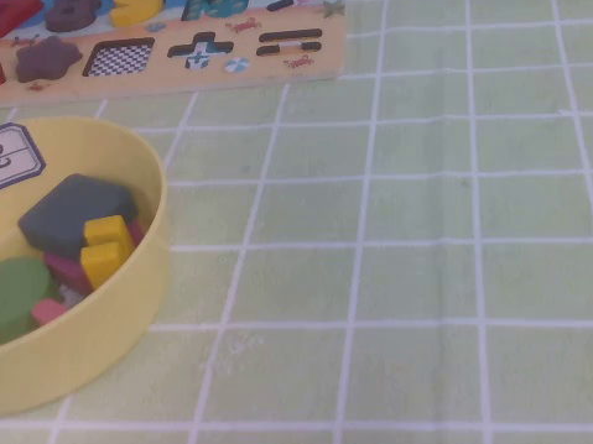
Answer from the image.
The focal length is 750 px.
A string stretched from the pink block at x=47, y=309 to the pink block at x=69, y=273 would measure 0.6 in.
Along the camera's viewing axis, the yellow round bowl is 9.1 in out.
